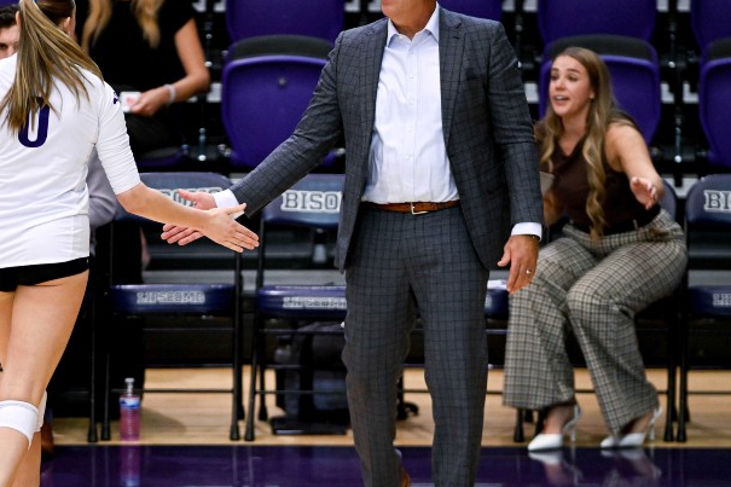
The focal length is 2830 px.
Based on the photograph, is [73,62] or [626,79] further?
[626,79]

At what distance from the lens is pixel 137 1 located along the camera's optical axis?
13254 mm

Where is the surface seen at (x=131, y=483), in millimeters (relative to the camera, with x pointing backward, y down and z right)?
(-9735, 828, -807)

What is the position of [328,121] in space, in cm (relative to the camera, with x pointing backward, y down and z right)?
(-794, -34, -11)

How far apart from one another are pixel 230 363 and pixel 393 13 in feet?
20.8

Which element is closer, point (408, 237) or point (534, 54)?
point (408, 237)

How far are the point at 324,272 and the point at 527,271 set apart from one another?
581 centimetres

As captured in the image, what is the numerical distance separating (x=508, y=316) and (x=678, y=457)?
1.08 meters

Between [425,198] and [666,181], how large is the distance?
15.1 feet

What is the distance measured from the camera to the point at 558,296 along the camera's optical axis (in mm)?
11248

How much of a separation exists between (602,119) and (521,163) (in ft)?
11.8

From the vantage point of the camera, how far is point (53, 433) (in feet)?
37.8

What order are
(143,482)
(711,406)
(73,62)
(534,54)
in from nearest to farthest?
(73,62) → (143,482) → (711,406) → (534,54)

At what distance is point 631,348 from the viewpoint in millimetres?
11103

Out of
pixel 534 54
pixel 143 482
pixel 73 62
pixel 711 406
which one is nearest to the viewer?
pixel 73 62

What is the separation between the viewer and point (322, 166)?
13594 millimetres

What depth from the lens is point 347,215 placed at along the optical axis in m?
7.70

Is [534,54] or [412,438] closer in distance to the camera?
[412,438]

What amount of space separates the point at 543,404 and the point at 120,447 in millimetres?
1653

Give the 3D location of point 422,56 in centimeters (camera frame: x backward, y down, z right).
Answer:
(-766, -51, 15)

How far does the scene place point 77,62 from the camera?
7.05 metres

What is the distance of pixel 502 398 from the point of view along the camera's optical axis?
12.2 meters

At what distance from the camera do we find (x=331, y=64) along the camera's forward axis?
26.0 feet
